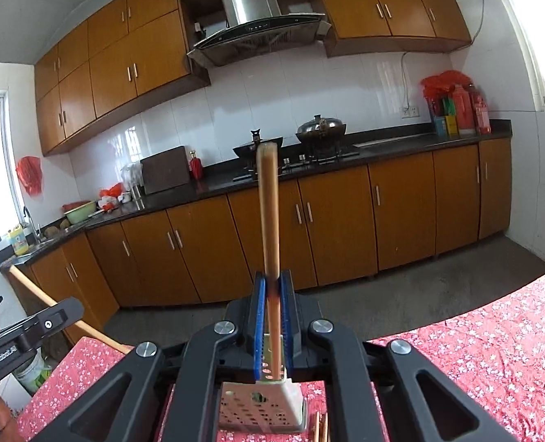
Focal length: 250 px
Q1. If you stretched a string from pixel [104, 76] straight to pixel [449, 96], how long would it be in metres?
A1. 2.49

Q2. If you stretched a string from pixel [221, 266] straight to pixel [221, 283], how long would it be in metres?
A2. 0.13

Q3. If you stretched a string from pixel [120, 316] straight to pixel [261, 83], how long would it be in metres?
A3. 2.07

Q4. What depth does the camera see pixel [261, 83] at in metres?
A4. 1.63

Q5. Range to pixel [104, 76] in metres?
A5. 1.29

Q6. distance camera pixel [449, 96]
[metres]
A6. 1.31

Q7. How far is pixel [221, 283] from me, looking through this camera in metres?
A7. 1.51

